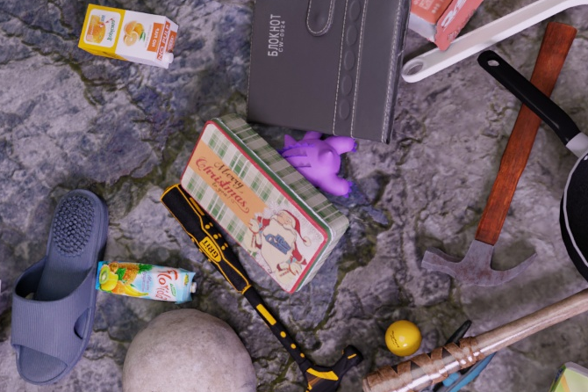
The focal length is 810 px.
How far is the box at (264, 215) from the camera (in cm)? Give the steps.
Opposite edges: (198, 138), (324, 261)
Real size ≈ 20.6 cm
Apparent size = √((324 − 198)² + (261 − 138)²) = 176 px
Depth = focal length × real size ÷ apparent size = 810 × 20.6 ÷ 176 = 94.8 cm
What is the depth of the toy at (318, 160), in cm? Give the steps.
Opposite edges: (282, 150), (354, 150)
Real size ≈ 8.5 cm
Apparent size = 354 − 282 = 72 px
Depth = focal length × real size ÷ apparent size = 810 × 8.5 ÷ 72 = 95.6 cm
